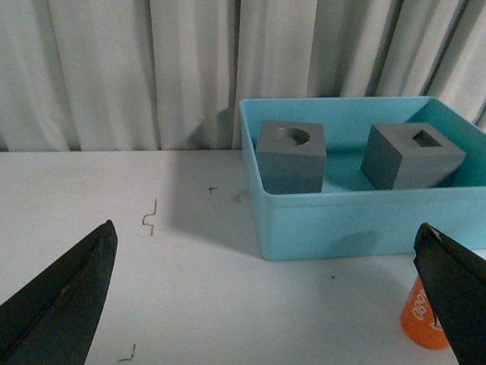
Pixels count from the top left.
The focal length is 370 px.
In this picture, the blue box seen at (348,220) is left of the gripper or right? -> right
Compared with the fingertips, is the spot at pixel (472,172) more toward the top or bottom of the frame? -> Top
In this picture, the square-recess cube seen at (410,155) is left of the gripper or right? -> right
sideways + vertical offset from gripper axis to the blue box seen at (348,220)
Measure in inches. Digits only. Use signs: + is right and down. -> (4.9, 7.5)
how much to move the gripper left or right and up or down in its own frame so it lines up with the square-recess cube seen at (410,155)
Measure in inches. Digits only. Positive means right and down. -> (9.0, 6.7)
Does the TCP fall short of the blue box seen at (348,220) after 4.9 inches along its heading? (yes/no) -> Yes
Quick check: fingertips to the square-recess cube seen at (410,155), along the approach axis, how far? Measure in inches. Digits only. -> 12.7
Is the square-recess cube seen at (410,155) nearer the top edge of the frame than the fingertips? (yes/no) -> Yes
